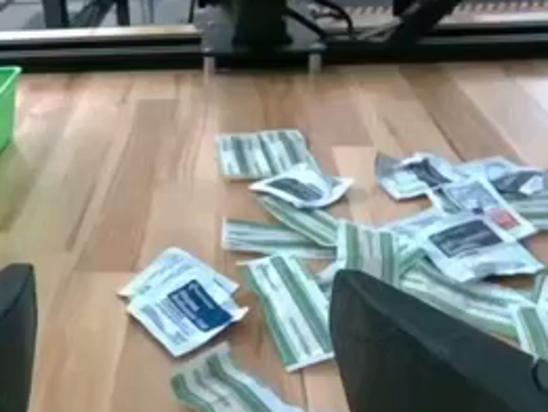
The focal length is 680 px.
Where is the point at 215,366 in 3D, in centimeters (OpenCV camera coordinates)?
(-2.9, 7.7, 33.0)

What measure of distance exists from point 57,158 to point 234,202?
16.2 cm

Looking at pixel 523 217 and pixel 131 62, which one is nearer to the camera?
pixel 523 217

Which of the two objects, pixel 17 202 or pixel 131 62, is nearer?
pixel 17 202

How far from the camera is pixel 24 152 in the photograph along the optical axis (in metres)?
0.549

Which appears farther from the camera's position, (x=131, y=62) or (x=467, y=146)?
(x=131, y=62)

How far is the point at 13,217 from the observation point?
0.451 metres

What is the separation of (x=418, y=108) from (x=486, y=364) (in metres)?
0.586

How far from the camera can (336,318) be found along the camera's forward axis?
0.109m

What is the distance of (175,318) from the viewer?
0.361m

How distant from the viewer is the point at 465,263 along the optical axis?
1.368 ft

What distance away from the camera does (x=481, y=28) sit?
0.818 meters

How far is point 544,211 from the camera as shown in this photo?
0.478 metres

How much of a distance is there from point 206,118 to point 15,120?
0.599 ft

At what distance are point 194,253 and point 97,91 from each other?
329mm

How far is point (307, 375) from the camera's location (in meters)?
0.335

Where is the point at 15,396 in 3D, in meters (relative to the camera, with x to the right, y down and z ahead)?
(-0.035, 0.026, 0.088)

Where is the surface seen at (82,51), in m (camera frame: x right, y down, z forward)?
(-0.223, -0.181, 0.767)

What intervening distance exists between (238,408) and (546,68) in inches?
22.72

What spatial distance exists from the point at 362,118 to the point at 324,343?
1.024 ft

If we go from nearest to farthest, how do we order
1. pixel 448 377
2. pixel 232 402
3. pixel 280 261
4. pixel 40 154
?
pixel 448 377 < pixel 232 402 < pixel 280 261 < pixel 40 154

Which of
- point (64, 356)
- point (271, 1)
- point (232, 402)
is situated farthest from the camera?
point (271, 1)

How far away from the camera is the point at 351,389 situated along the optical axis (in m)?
0.104
